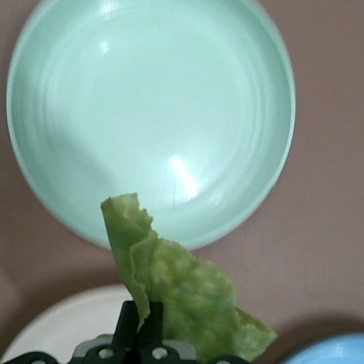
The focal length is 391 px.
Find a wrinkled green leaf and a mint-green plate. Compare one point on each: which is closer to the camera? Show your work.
Wrinkled green leaf: pixel (179, 287), depth ≈ 14.8 cm
Mint-green plate: pixel (151, 95), depth ≈ 28.2 cm
Compare the depths: 14.8 < 28.2
Answer: wrinkled green leaf
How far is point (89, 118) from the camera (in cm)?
27.6
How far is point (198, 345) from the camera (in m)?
0.143
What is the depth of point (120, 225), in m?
0.148
